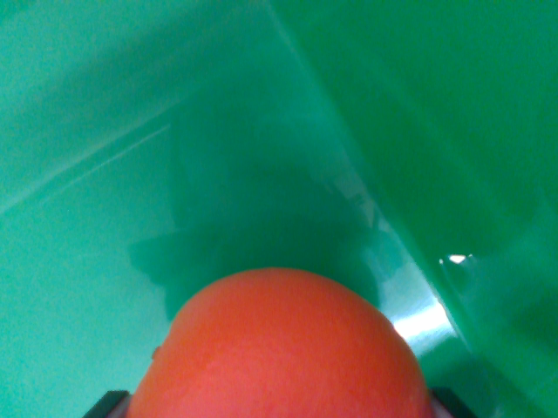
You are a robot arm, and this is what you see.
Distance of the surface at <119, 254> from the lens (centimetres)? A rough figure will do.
18
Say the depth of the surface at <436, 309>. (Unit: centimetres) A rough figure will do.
19
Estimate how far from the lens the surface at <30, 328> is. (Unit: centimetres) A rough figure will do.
18
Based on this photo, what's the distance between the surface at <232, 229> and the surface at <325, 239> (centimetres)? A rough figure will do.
3
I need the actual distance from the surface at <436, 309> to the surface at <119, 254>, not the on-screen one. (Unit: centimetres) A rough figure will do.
11
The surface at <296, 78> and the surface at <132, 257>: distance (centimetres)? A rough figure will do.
8
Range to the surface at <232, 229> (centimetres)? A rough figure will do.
18
